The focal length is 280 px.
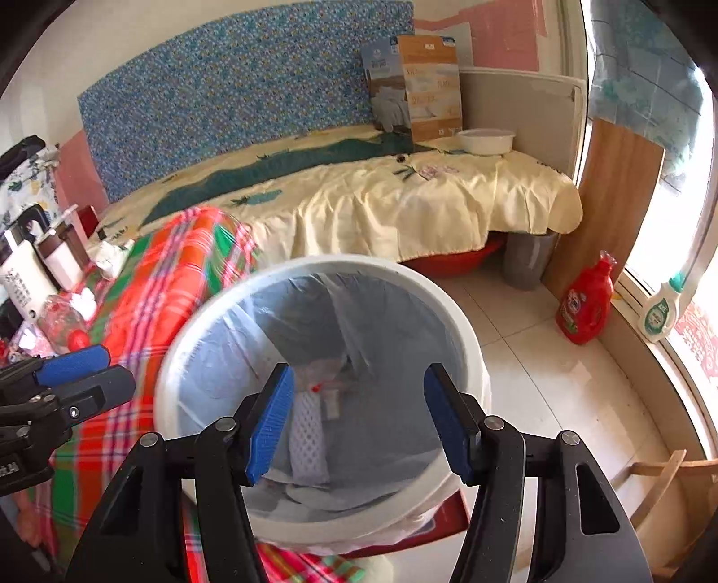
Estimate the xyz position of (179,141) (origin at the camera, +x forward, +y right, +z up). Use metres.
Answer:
(1.066, -0.951, 0.860)

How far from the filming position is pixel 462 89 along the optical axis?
0.939 m

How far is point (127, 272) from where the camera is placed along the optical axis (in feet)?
1.031

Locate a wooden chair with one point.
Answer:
[664, 480]

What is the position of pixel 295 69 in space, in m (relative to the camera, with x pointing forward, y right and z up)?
(1.006, -0.313, 1.175)

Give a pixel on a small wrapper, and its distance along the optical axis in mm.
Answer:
(333, 404), 304 mm

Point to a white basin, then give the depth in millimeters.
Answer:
[487, 141], 772 millimeters

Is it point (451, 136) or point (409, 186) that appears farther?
point (451, 136)

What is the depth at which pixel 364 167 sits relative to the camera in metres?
0.729

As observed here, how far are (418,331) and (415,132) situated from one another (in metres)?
1.089

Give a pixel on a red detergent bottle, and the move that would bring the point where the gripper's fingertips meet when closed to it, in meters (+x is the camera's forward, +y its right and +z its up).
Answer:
[586, 305], offset (0.503, 0.703, 0.024)

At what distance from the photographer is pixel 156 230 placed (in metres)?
0.408

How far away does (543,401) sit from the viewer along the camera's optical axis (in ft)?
1.971

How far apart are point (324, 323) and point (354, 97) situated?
4.655 ft

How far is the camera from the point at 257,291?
0.263 m

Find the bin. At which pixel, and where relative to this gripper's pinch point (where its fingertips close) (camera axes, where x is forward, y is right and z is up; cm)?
(341, 265), offset (13.6, -1.6, 7.1)

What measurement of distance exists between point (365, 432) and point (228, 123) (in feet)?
4.959

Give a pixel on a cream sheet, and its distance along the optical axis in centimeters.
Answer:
(404, 202), 57.8 centimeters

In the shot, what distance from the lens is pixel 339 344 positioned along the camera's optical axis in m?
0.318

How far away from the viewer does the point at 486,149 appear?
792 mm

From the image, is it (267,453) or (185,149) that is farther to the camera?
(185,149)

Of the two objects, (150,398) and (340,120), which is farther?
(340,120)

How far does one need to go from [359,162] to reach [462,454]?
2.837ft
